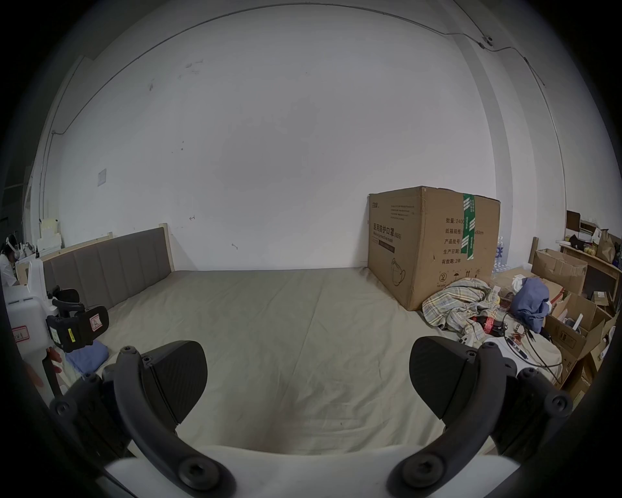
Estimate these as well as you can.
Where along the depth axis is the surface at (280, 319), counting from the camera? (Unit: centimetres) 65.6 centimetres
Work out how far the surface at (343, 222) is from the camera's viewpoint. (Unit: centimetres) 119.5 centimetres
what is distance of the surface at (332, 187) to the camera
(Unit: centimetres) 113.9 centimetres
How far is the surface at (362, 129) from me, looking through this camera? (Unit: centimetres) 104.0 centimetres
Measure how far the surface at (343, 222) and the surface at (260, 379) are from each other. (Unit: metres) 1.019 metres
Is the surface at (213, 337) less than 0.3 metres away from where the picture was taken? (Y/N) N
